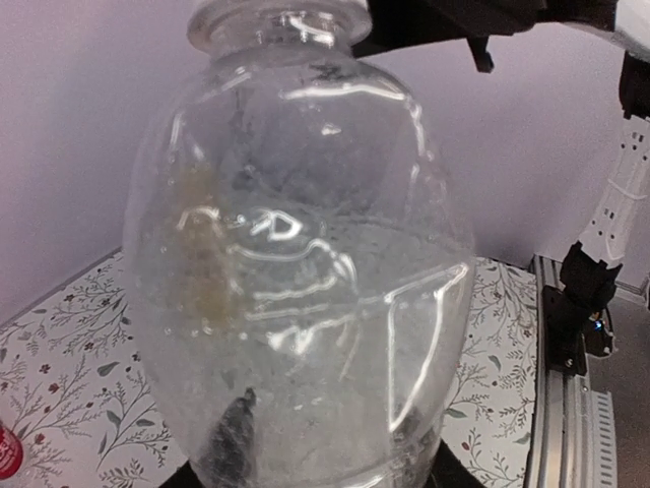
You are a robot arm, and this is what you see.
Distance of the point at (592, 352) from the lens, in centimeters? 40.4 cm
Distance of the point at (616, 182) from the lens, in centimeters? 31.8 cm
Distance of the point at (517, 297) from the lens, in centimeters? 52.1 cm
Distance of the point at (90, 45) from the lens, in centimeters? 41.3 cm
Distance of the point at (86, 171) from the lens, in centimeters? 49.3 cm
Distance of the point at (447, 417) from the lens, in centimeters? 34.0 cm
